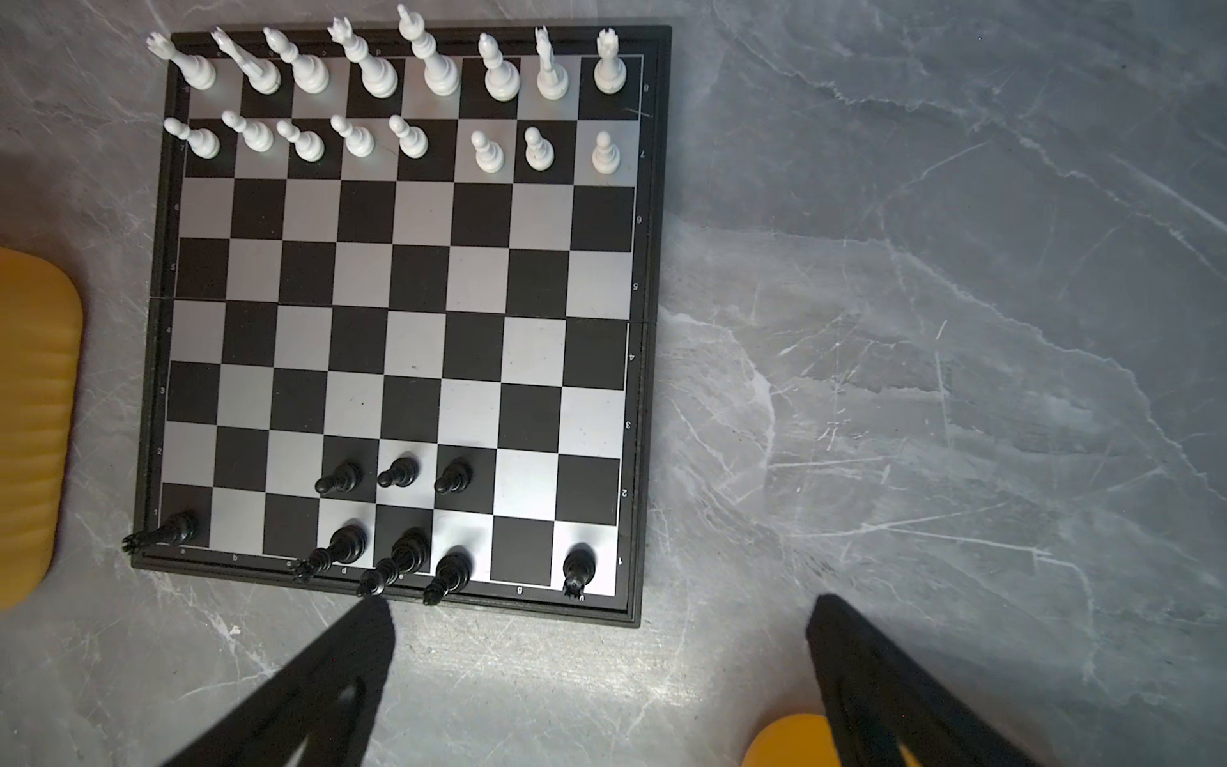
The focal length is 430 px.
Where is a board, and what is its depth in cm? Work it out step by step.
Location: (398, 318)
Endpoints: (150, 299), (654, 326)
Size in the image = √((654 - 150)² + (326 - 299)²) = 505 px
Real size ≈ 31.5 cm
Distance from the camera = focal length · real size / size in the image = 430 · 31.5 / 505 = 26.8 cm
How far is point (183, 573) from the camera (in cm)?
26.3
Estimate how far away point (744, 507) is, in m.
0.254
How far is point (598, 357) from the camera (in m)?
0.243
